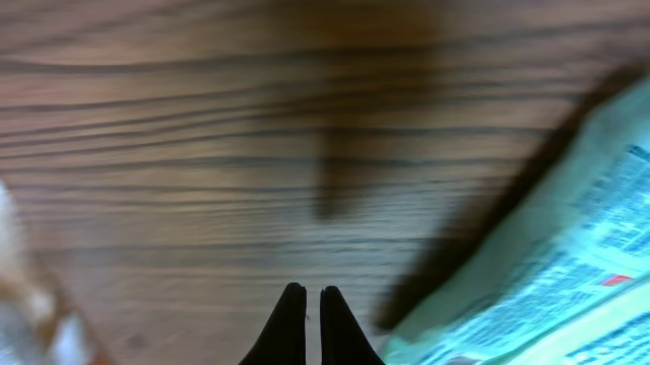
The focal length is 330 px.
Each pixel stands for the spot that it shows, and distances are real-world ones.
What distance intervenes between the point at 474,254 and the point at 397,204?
0.105ft

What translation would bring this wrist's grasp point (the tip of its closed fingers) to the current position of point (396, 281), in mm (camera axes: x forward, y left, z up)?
(25, -27, -2)

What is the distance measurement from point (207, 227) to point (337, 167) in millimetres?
54

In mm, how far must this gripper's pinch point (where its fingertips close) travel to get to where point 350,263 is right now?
26

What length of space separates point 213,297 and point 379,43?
11.5 centimetres

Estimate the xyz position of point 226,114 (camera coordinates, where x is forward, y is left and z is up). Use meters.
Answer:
(0.099, 0.029, 0.020)

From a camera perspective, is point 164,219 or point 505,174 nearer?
point 505,174

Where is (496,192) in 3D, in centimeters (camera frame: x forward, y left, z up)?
(9.9, -5.3, -0.3)

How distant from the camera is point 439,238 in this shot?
4.31 inches

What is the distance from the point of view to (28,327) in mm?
153

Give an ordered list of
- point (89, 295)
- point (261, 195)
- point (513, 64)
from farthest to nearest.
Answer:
point (89, 295) → point (261, 195) → point (513, 64)

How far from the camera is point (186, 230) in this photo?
0.121 m

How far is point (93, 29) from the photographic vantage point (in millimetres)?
92

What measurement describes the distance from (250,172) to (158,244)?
5.2 centimetres

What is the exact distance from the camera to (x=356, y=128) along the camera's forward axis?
96 mm

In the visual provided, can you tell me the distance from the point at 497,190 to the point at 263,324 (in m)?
0.105

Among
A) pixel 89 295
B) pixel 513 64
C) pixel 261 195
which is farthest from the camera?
pixel 89 295

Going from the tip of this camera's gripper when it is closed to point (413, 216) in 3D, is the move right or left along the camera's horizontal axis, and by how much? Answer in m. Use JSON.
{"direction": "right", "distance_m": 0.030}

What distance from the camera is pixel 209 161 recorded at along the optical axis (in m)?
0.107

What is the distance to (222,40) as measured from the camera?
0.292 ft

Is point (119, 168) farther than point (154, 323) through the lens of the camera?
No

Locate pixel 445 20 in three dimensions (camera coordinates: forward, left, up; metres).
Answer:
(0.081, -0.030, 0.040)

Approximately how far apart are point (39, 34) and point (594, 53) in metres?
0.150

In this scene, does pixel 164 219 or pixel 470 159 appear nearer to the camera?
pixel 470 159

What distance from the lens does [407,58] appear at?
8.6 centimetres

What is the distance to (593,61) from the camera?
8.1 cm

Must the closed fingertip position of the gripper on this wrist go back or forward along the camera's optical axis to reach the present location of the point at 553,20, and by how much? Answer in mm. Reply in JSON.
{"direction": "back", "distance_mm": 17}
